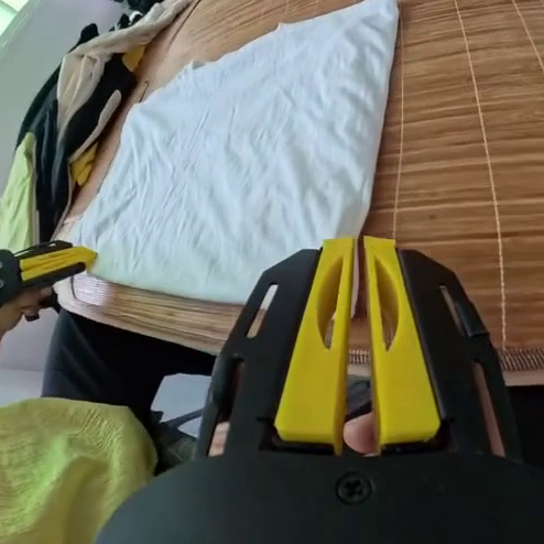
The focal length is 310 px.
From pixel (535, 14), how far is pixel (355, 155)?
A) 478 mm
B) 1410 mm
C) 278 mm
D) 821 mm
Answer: C
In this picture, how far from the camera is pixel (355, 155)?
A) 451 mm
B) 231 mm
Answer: B
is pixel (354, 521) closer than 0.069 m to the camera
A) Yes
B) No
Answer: A
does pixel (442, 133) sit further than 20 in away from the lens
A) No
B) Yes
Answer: A
